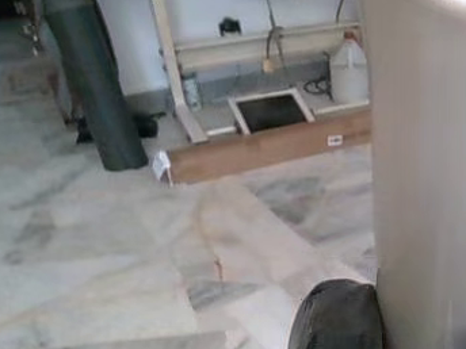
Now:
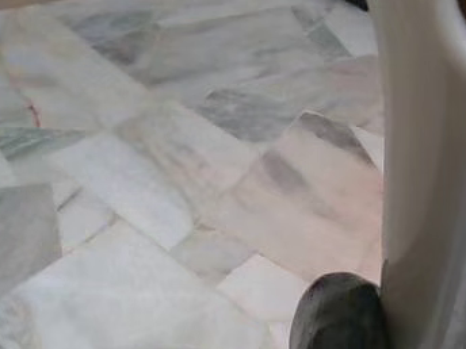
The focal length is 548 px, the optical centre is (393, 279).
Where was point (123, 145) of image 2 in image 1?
[289, 297]
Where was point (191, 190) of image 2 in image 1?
hidden
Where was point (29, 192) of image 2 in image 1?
[207, 339]
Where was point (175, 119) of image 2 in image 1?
[335, 274]
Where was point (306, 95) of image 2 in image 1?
hidden
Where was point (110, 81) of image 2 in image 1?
[282, 239]
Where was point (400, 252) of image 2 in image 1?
moved
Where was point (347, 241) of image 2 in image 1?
out of view
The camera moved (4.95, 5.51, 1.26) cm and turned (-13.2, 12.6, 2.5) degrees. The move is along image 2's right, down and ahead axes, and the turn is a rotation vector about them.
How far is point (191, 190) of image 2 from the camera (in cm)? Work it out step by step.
Same point in image 1: hidden, so can't triangulate
Depth ~ 99.4 cm
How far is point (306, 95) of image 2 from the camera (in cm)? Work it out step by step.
Same point in image 1: hidden, so can't triangulate
Depth ~ 121.3 cm
